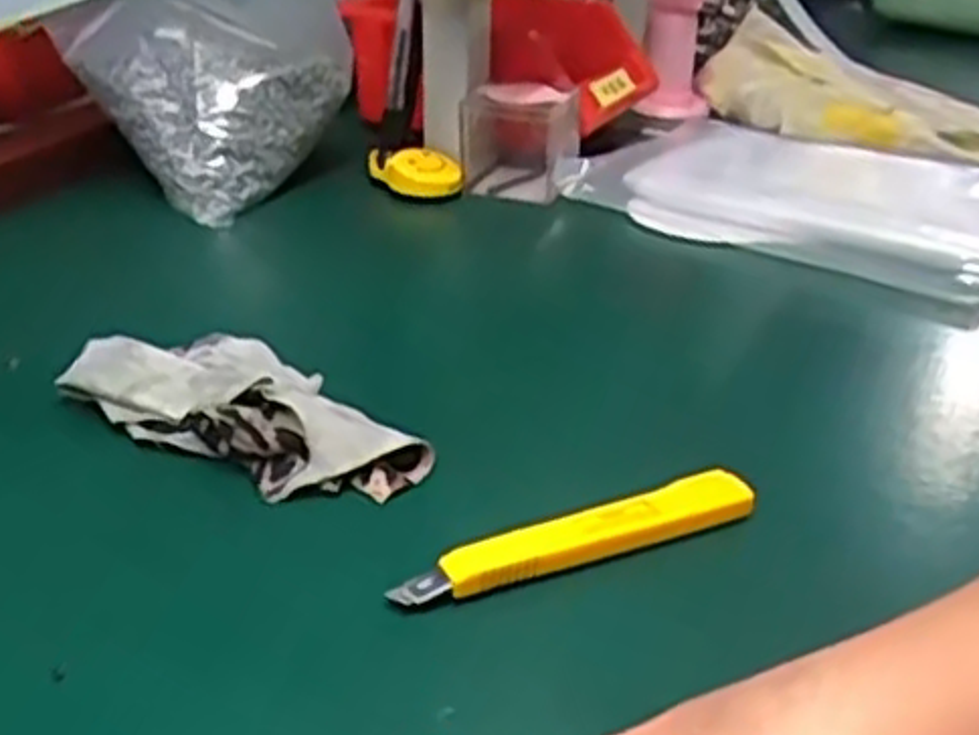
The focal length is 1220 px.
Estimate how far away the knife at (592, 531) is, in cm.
40.2
